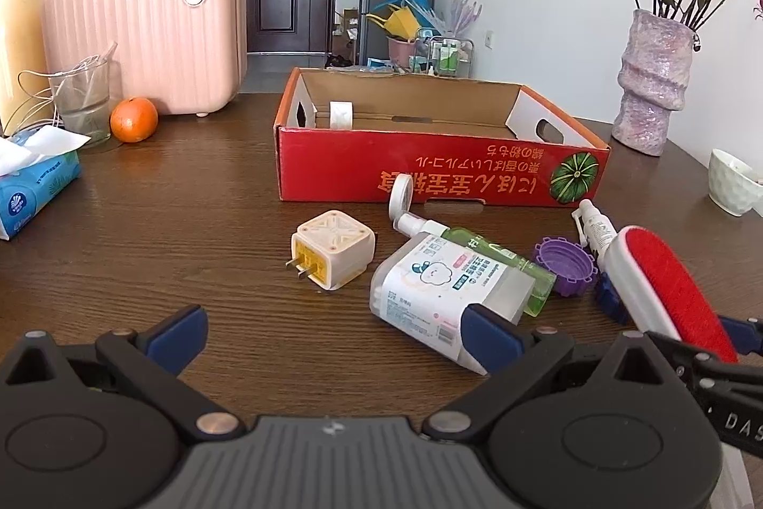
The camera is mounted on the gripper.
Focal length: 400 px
Please determine how far apart the cream plug adapter at column 331, row 247 and the red cardboard box at column 439, row 167 are. Measure in cm. Leave out the unit.
14.0
Please determine how far apart the tissue pack at column 11, row 190 and the tape roll at column 340, row 113 are. Measure in cm. Leave out the unit.
36.6
Please determine how far apart the pink suitcase at column 147, row 30 and the brush at column 668, row 280 are. Measure in cm. Leave out the unit.
59.5
Which of the tissue pack and the pink suitcase is at the greater distance from the camera?
pink suitcase
Is the cream plug adapter's width under 3 centimeters?
No.
Which object lies further away from the lens, the brush or the cream plug adapter?
cream plug adapter
Depth-wise, which is further back, the red cardboard box or the tape roll?
tape roll
